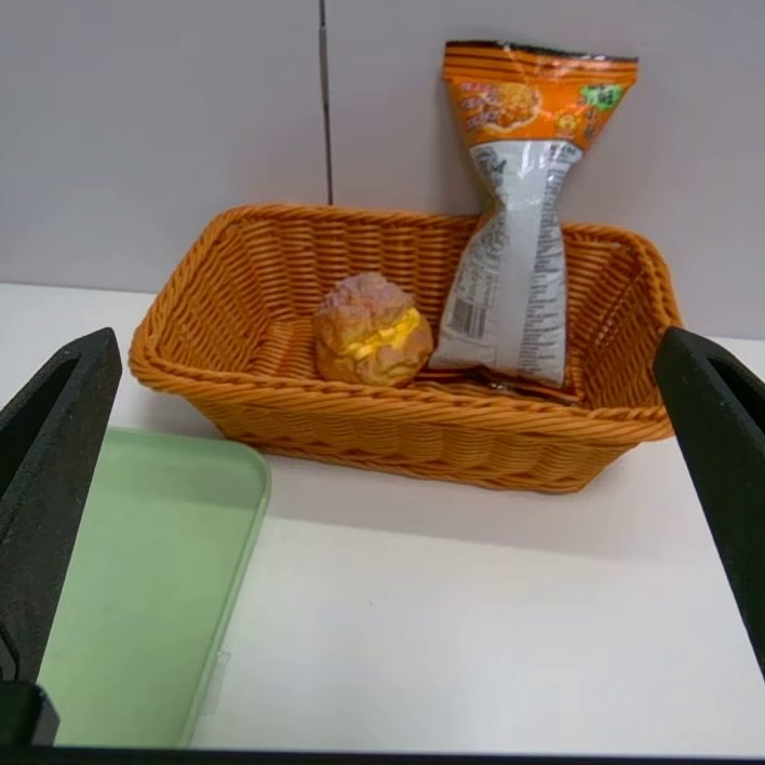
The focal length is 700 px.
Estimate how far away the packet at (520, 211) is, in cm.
40.2
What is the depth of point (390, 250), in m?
0.491
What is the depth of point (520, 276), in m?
0.401
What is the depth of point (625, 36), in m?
0.391
